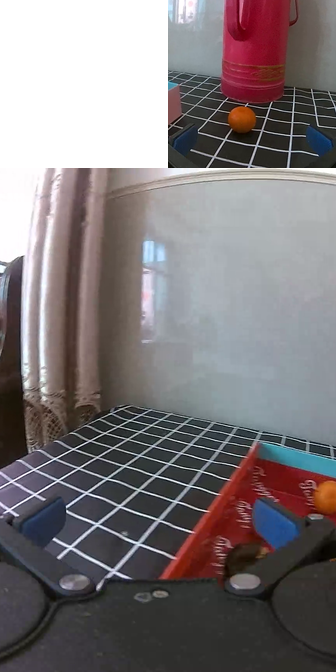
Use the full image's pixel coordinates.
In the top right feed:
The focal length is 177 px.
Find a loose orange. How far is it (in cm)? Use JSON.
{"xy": [242, 119], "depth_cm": 24.8}
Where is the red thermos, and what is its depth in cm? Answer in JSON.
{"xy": [256, 33], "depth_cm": 32.0}
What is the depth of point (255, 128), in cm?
27.3
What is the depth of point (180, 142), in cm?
9.7
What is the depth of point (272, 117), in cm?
31.0
